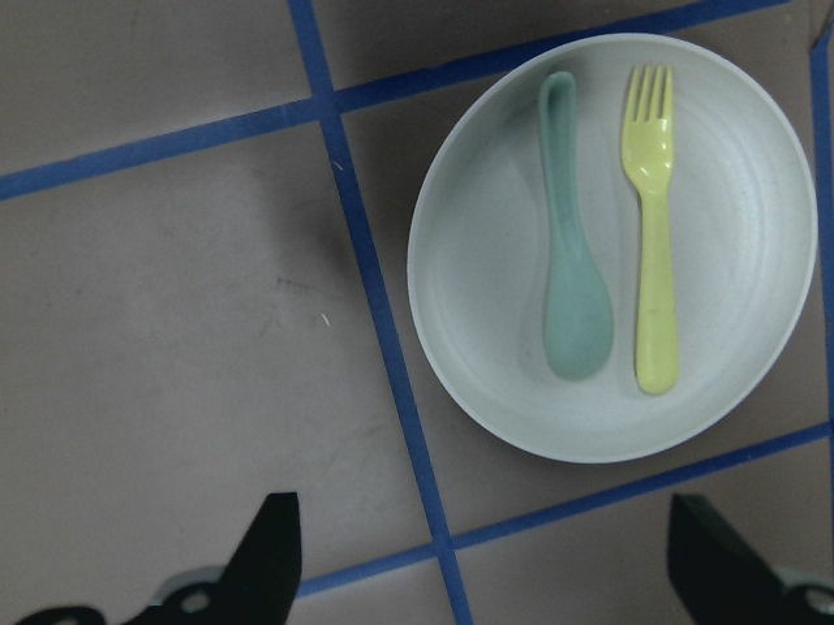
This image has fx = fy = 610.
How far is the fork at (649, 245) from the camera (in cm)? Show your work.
Real size ≈ 16.0 cm
Edge pixels: (646, 67), (652, 393)
Size in pixels = √((652 - 646)² + (393 - 67)²) = 326 px
Depth = focal length · real size / size in pixels = 610 · 16.0 / 326 = 29.9 cm
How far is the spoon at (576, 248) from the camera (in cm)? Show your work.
Real size ≈ 15.2 cm
Edge pixels: (572, 75), (579, 379)
Size in pixels = √((579 - 572)² + (379 - 75)²) = 304 px
Depth = focal length · real size / size in pixels = 610 · 15.2 / 304 = 30.5 cm
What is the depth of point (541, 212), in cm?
30.0
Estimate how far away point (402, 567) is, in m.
0.351
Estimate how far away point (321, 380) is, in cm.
31.4
